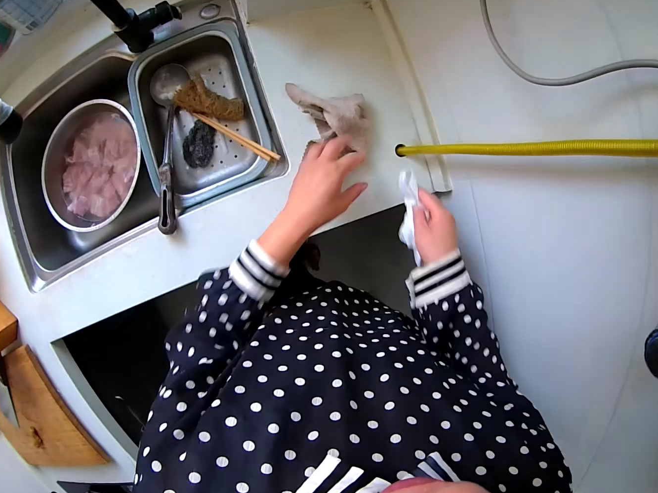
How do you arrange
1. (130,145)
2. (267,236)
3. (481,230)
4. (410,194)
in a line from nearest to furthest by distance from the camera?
(267,236)
(410,194)
(481,230)
(130,145)

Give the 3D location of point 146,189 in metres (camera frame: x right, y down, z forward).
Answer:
(-0.374, -0.117, 0.530)

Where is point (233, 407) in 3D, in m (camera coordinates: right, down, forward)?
(-0.076, 0.125, 0.205)

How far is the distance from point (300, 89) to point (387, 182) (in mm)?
213

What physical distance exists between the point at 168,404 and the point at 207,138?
479mm

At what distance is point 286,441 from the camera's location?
190mm

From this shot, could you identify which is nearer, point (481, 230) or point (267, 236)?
point (267, 236)

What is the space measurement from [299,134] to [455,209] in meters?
0.30

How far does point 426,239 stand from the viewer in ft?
1.27

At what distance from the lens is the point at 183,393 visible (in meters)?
0.22

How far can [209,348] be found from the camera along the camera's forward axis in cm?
29.0

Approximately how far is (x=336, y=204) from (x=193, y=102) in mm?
377

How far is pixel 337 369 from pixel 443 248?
0.21 meters

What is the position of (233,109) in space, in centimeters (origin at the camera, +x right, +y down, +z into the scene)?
(-18.1, -25.8, 51.0)

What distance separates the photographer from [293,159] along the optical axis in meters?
0.47

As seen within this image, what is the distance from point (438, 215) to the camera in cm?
38.5

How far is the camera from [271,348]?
289mm

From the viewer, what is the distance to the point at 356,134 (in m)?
0.45

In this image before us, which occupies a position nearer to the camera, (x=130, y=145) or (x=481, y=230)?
(x=481, y=230)

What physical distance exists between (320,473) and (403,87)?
22.18 inches

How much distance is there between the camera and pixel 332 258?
1.35 metres

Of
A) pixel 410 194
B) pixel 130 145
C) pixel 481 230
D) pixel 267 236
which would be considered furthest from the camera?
pixel 130 145

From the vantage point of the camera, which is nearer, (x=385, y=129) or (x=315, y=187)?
(x=315, y=187)
